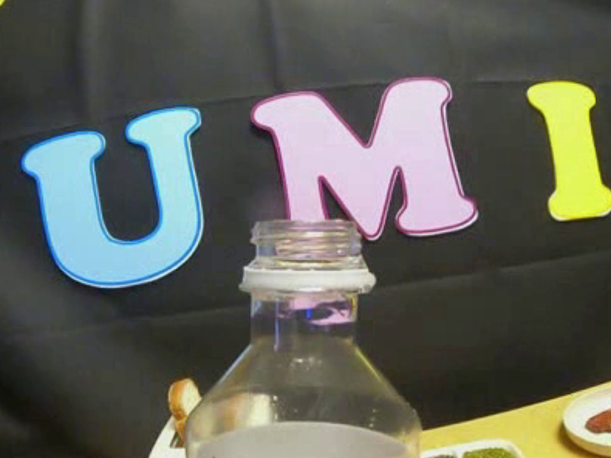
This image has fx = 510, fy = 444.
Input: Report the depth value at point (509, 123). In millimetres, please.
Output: 858 mm.
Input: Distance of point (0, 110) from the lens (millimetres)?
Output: Roughly 742 mm.
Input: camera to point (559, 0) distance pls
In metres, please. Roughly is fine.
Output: Roughly 0.91 m from the viewpoint.
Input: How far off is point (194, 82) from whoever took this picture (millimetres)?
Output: Point (194, 82) sits about 785 mm away.
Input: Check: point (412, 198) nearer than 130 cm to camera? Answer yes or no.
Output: Yes
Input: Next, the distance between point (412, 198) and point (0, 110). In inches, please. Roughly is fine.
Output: Close to 28 in.
